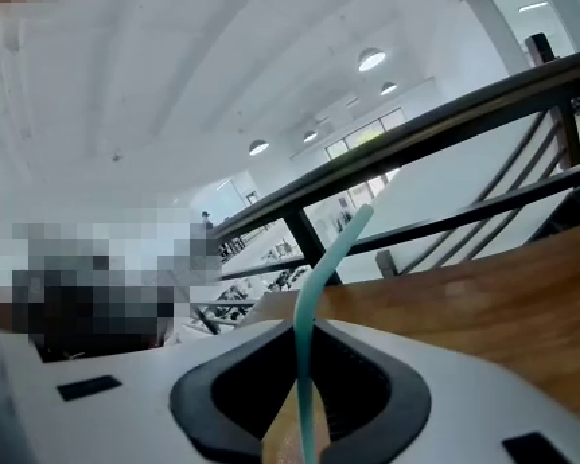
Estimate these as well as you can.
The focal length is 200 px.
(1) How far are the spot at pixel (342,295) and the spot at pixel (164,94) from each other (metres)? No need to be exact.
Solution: 4.5
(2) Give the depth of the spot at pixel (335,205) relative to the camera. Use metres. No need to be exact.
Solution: 8.9
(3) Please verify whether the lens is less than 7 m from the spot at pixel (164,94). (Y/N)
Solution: Y
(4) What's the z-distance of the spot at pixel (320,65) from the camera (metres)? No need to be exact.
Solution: 4.1
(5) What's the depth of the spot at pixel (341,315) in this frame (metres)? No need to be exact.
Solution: 0.4
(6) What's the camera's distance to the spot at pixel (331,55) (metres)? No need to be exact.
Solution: 3.8
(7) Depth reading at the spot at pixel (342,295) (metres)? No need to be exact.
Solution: 0.5
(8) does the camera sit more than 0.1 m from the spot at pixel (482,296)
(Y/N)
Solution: Y
